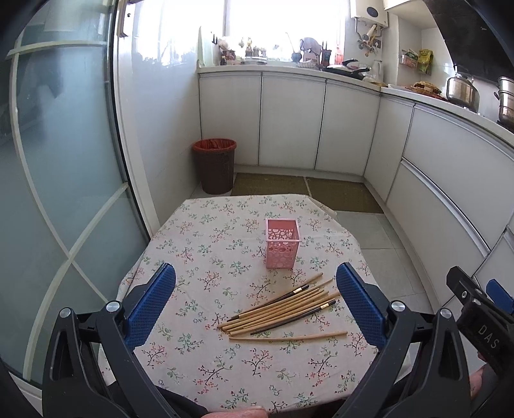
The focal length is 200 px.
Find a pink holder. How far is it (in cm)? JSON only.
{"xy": [282, 232], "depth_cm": 48.6}
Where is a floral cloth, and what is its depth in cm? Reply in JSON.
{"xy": [213, 241], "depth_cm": 53.8}
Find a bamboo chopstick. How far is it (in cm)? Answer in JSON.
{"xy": [338, 332], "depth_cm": 32.3}
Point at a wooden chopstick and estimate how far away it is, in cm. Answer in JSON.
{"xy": [279, 298], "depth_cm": 39.8}
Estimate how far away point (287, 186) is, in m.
1.324
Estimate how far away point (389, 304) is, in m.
0.065
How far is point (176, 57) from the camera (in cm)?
69.1
